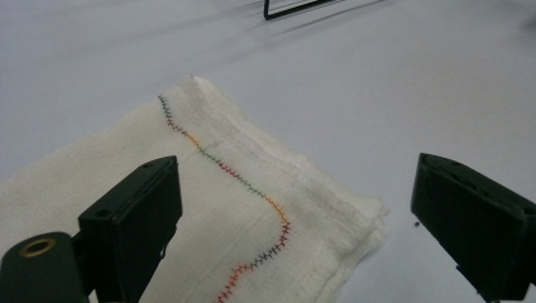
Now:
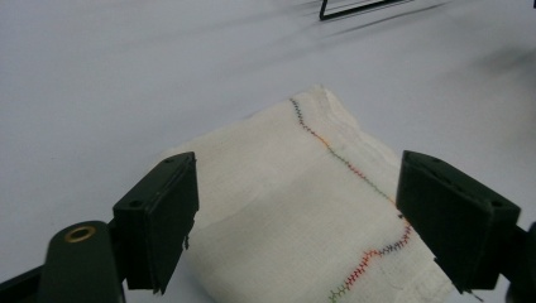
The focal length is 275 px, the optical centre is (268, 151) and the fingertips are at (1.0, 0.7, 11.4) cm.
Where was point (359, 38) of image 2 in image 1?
[307, 35]
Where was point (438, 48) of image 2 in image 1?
[390, 40]
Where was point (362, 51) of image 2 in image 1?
[310, 48]
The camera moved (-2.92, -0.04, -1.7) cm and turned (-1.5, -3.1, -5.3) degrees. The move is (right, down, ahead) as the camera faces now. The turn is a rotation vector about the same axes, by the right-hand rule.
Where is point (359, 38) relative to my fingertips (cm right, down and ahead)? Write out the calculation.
Same point in image 1: (307, 35)
Lens distortion: small
Without the rotation = (307, 35) rotated by (1.5, 3.1, 5.3) degrees = (334, 30)
Disparity in x = 334 - 359 = -25 px
Pixels from centre = 334 - 268 = 66 px
Depth = (focal length * move right - pixels from centre * move ahead) / disparity = (275 * (-2.92) - 66 * (-1.7)) / (-25) = (-803 - (-112.2)) / (-25) = -690.8 / (-25) = 27.6 cm
Right of the camera ~ 9.2 cm
Down from the camera ~ -11.5 cm
Offset = (right, down, depth) - fingertips = (9.2, -11.5, 27.6) - (1.0, 0.7, 11.4) = (8.2, -12.2, 16.2) cm
Between the fingers? no
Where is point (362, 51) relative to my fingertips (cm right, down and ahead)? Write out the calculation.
Same point in image 1: (310, 48)
Lens distortion: small
Without the rotation = (310, 48) rotated by (1.5, 3.1, 5.3) degrees = (336, 44)
Disparity in x = 336 - 362 = -26 px
Pixels from centre = 336 - 268 = 68 px
Depth = (focal length * move right - pixels from centre * move ahead) / disparity = (275 * (-2.92) - 68 * (-1.7)) / (-26) = (-803 - (-115.6)) / (-26) = -687.4 / (-26) = 26.4 cm
Right of the camera = (x - centre x) * depth / focal length = (362 - 268) * 26.4 / 275 = 9.0 cm
Down from the camera = (y - centre y) * depth / focal length = (51 - 151) * 26.4 / 275 = -9.6 cm
Offset = (right, down, depth) - fingertips = (9.0, -9.6, 26.4) - (1.0, 0.7, 11.4) = (8.0, -10.3, 15.0) cm
Between the fingers? no
